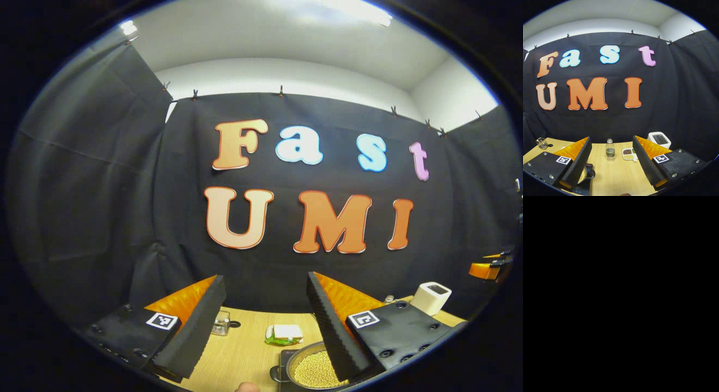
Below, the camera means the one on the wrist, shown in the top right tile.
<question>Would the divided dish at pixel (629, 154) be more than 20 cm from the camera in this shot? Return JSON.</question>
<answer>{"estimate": true}</answer>
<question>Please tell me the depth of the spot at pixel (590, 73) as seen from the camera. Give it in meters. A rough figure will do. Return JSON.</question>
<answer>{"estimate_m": 0.68}</answer>
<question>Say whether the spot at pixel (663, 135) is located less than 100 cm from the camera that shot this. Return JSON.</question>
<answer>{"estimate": true}</answer>
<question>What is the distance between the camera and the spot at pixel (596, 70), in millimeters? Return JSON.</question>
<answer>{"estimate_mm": 691}</answer>
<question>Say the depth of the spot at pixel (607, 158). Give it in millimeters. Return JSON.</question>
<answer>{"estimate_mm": 441}</answer>
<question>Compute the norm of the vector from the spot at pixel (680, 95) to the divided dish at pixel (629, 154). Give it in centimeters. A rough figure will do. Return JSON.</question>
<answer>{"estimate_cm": 83}</answer>
